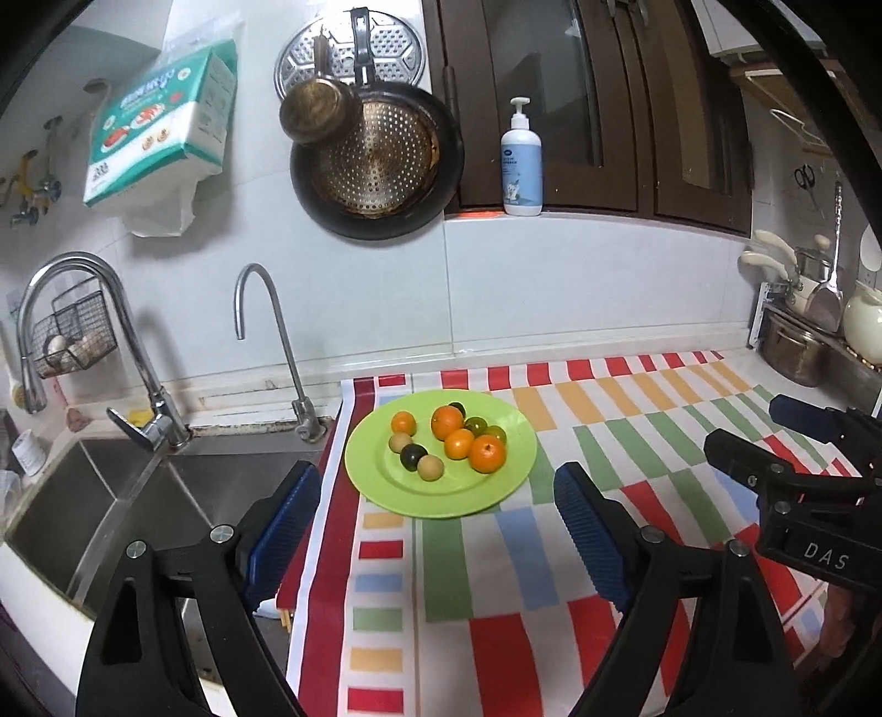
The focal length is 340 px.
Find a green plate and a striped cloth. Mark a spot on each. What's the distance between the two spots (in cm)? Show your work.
Green plate: pixel (463, 491), depth ≈ 32.6 cm
Striped cloth: pixel (482, 613), depth ≈ 21.5 cm
Gap across the image ≈ 6.9 cm
Depth gap = 32.6 - 21.5 = 11.1 cm
Distance = √(gap across the image² + depth gap²) = √(6.9² + 11.1²) = 13.1 cm
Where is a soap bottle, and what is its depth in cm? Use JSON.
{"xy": [522, 145], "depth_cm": 38.3}
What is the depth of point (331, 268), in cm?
44.9
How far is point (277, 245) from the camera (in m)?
0.423
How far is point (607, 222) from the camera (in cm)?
43.9
